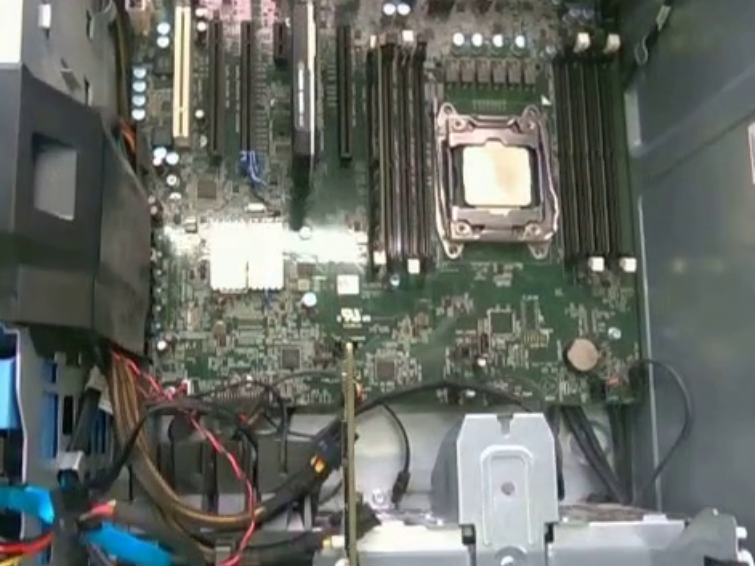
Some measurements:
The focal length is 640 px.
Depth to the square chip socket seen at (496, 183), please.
Looks like 15.8 in.
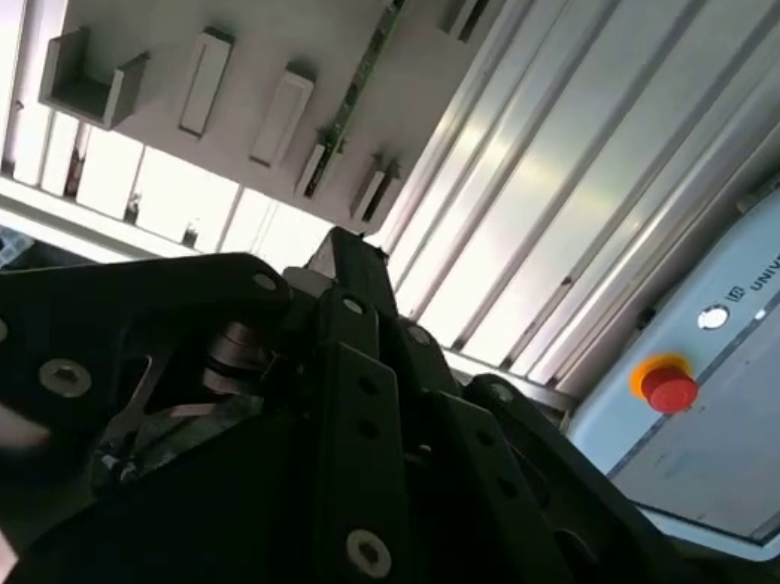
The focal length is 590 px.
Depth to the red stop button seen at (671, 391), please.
Looks like 14.0 in.
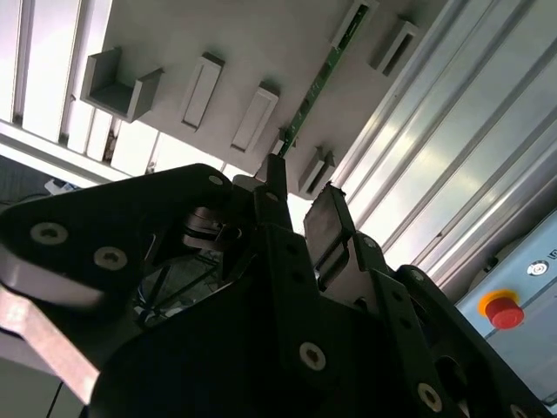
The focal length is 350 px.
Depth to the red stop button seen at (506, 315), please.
Looks like 12.1 in.
